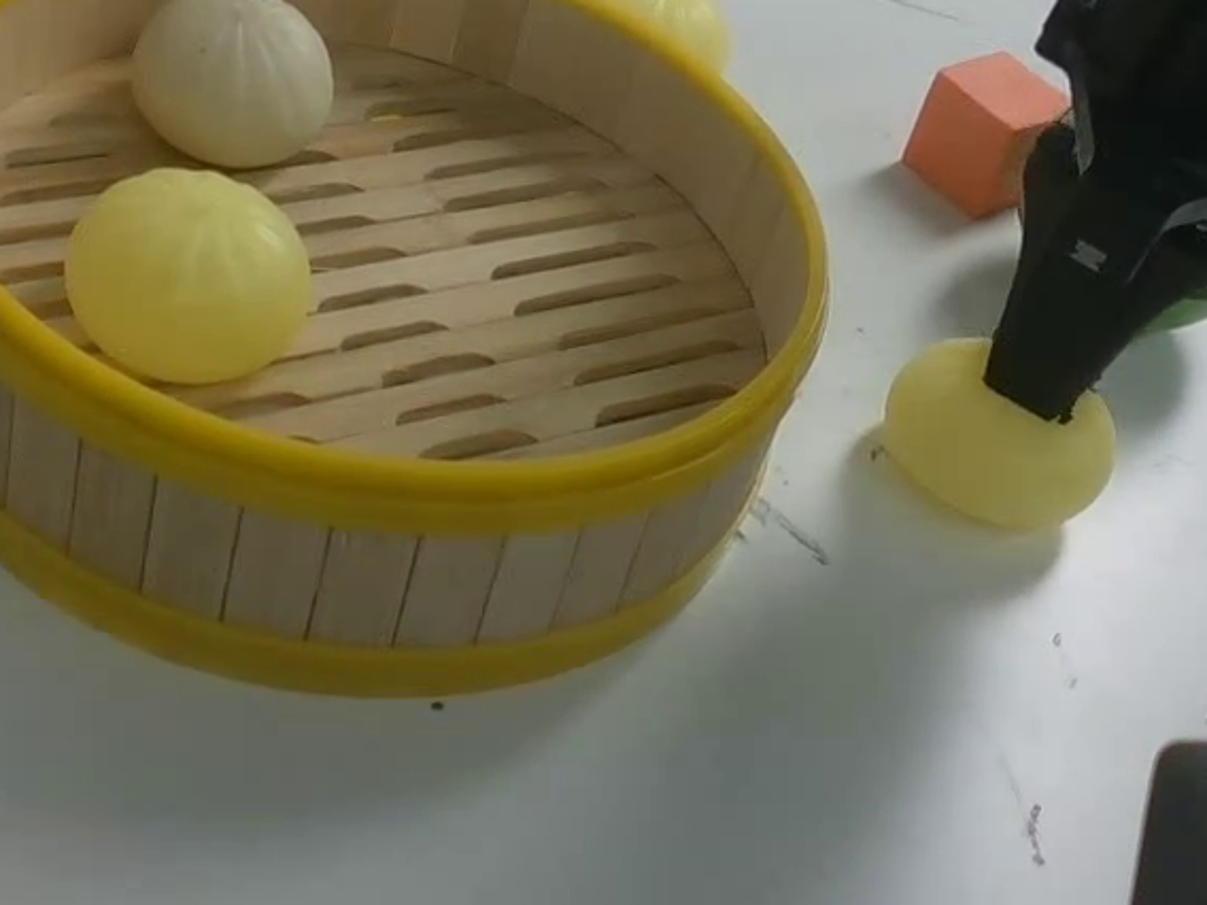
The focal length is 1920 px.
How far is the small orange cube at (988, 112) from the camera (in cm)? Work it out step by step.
True size ≈ 5.2 cm
Endpoints: (944, 198), (1017, 59)
Apparent size = √((1017 − 944)² + (198 − 59)²) = 157 px
Distance from the camera = focal length × true size / apparent size = 1920 × 5.2 / 157 = 63.6 cm
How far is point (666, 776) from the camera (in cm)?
43.4
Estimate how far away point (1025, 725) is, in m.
0.47
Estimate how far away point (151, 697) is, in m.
0.41
